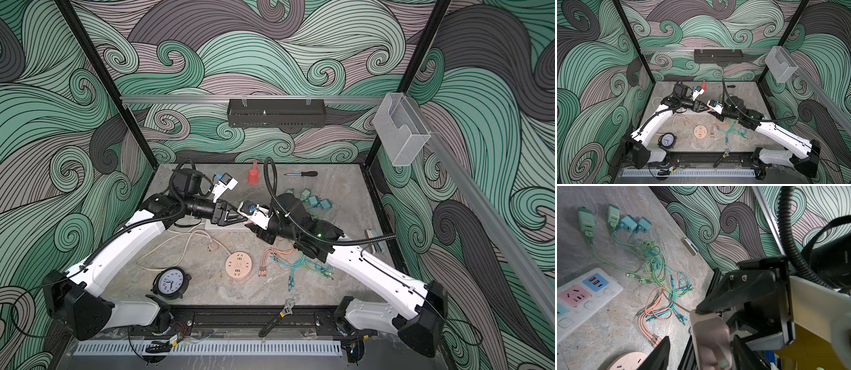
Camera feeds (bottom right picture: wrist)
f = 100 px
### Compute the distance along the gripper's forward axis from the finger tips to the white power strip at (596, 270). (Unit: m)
0.183 meters

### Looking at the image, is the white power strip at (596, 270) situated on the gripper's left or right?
Left

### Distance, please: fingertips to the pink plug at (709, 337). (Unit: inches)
0.9 inches

